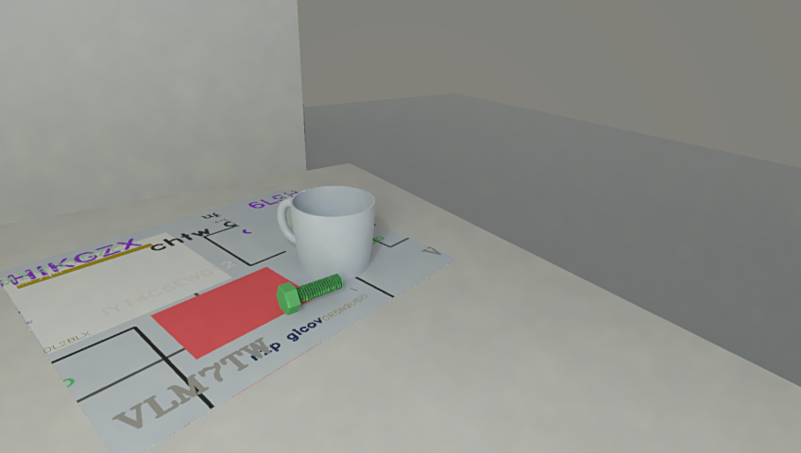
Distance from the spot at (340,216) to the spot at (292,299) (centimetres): 8.9
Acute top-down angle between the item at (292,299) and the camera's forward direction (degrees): 51
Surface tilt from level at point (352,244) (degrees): 86
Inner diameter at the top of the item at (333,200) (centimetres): 8.3
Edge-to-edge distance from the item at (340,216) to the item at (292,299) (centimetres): 1.1
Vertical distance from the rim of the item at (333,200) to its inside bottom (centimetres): 7.0
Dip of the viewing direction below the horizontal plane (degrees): 25
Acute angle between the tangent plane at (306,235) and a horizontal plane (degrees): 87
